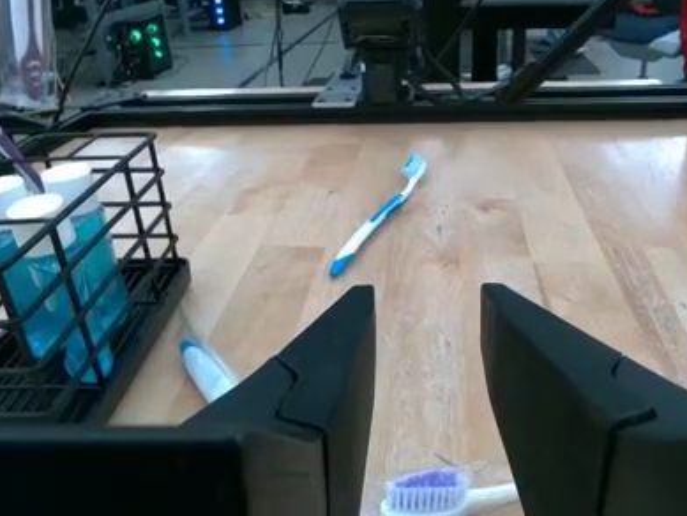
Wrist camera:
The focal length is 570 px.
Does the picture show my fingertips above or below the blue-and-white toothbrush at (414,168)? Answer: below
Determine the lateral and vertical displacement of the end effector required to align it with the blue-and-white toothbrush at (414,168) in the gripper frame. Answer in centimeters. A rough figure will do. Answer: right 3 cm, down 9 cm
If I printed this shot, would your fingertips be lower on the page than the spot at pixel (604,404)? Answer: no
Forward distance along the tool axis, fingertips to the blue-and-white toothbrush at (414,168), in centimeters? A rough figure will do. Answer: 40 cm
